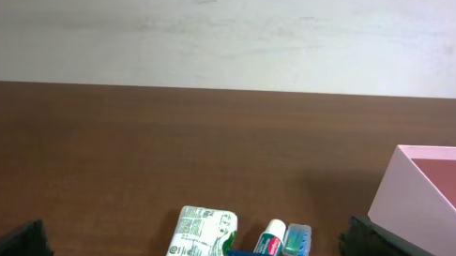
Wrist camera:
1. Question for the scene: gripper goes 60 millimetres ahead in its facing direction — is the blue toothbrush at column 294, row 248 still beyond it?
Yes
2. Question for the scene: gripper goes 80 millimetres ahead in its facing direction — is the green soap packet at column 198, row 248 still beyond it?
Yes
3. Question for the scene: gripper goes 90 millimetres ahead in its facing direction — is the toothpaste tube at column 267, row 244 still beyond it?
Yes
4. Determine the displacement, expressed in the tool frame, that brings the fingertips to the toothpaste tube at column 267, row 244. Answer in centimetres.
6.3 to the right, 14.3 down and 12.8 forward
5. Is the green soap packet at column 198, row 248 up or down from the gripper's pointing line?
down
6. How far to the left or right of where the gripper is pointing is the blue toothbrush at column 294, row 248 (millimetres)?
88 to the right
